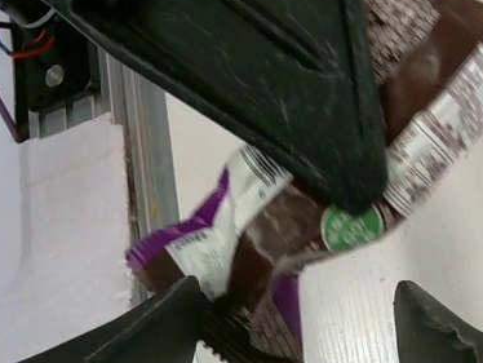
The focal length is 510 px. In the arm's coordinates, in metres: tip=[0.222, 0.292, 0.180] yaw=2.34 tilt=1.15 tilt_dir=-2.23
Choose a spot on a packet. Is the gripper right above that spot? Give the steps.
Packet: pixel (448, 67)
Going straight down, the gripper lands at: (296, 292)
Gap right in the picture ≈ 0.049 m
Gap up in the picture ≈ 0.047 m
Picture right, in the arm's axes = (cos(yaw), sin(yaw)) = (cos(2.34), sin(2.34)) = (-0.696, 0.718)
Picture up, in the arm's axes = (-sin(yaw), cos(yaw)) = (-0.718, -0.696)
Move = gap right × picture right + gap up × picture up = 0.049 × (-0.696, 0.718) + 0.047 × (-0.718, -0.696) = (-0.068, 0.002) m
Goal = tip + move = (0.222, 0.292) + (-0.068, 0.002) = (0.154, 0.294) m
Distance to move = √((-0.068)² + 0.002²) = 0.068 m
Lined up (within 0.02 m)? 0.068 ≥ 0.02, so no
